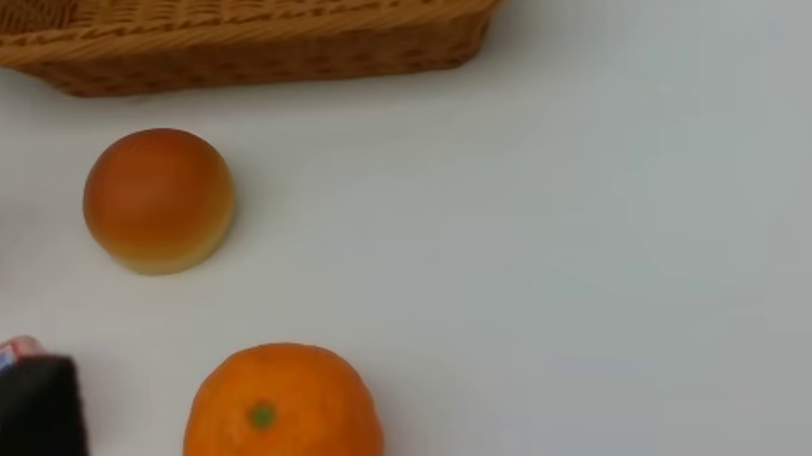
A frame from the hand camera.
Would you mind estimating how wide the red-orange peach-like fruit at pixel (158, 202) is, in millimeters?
around 67 mm
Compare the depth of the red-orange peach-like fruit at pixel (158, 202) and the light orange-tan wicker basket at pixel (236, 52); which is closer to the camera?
the red-orange peach-like fruit
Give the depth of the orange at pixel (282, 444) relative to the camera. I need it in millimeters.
around 355 mm
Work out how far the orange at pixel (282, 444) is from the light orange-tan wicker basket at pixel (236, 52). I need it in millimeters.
around 226 mm
